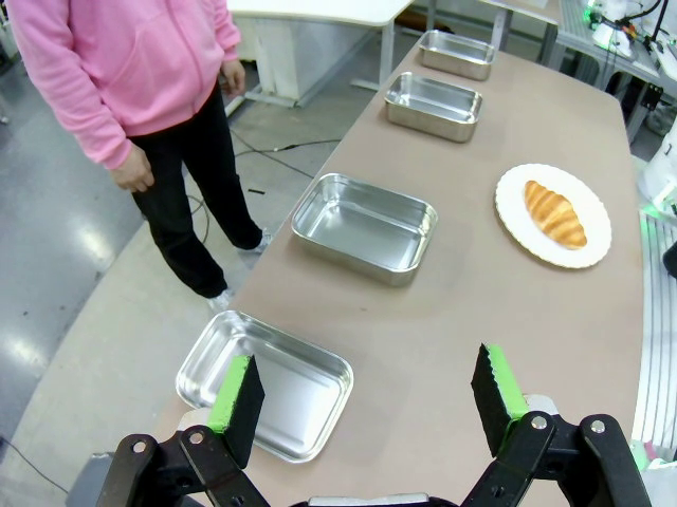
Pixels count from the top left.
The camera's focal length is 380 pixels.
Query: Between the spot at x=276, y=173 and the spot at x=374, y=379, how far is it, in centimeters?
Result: I'd say 161.4 centimeters.
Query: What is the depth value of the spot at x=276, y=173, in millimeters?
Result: It's 1914 millimeters away.
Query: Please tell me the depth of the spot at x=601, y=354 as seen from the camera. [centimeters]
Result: I'd estimate 45.0 centimeters.
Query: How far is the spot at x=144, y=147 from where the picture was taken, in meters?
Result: Roughly 0.807 meters from the viewpoint.
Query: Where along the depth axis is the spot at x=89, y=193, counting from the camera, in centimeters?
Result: It's about 192.6 centimeters away.
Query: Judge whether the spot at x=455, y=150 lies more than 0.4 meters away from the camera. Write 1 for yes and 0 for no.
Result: 1
